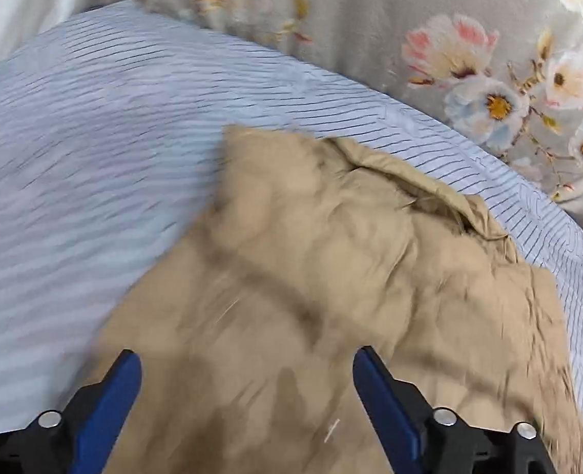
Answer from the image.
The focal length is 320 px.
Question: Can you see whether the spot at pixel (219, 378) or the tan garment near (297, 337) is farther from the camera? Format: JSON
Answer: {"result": "tan garment near (297, 337)"}

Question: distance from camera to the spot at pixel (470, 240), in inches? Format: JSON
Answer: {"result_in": 13.2}

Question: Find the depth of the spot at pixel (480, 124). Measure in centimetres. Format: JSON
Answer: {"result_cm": 61.5}

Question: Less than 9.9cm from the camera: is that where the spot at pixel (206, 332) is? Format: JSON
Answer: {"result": false}

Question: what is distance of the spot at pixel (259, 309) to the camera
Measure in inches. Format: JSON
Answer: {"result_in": 8.1}

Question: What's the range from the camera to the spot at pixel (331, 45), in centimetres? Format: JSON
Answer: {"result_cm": 57.4}

